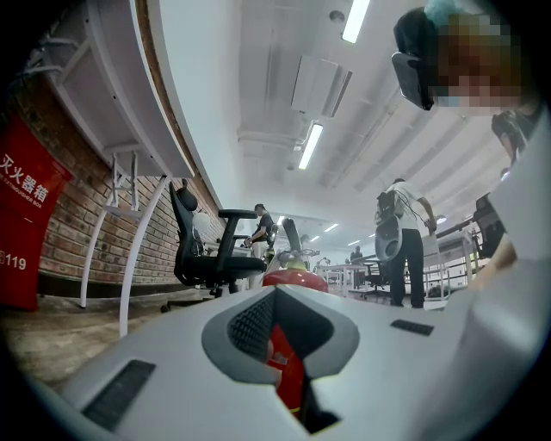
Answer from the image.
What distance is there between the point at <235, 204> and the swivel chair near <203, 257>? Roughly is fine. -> approx 2.3 m
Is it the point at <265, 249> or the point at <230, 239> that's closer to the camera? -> It's the point at <230, 239>.
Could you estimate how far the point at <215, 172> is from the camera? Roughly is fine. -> The camera is 1.6 m from the point at <215, 172>.
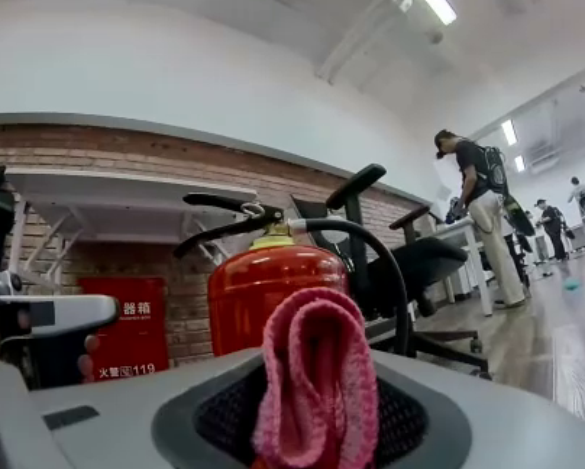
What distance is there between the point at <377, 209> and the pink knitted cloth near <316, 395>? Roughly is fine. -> approx 2.1 m
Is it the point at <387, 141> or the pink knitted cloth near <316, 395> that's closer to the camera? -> It's the pink knitted cloth near <316, 395>.
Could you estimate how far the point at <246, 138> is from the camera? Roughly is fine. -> The camera is 1.4 m from the point at <246, 138>.
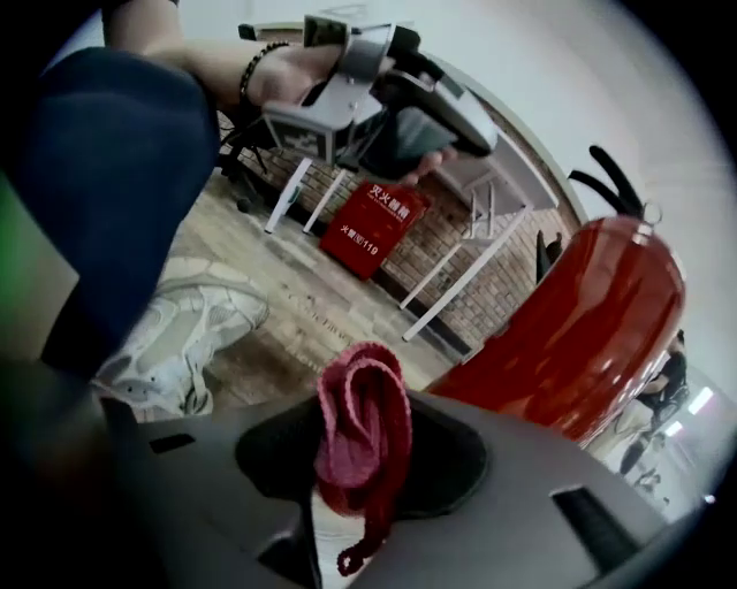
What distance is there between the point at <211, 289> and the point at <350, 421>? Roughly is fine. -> approx 0.2 m
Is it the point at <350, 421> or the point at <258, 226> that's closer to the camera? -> It's the point at <350, 421>.
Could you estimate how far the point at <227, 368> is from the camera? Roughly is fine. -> The camera is 0.2 m from the point at <227, 368>.
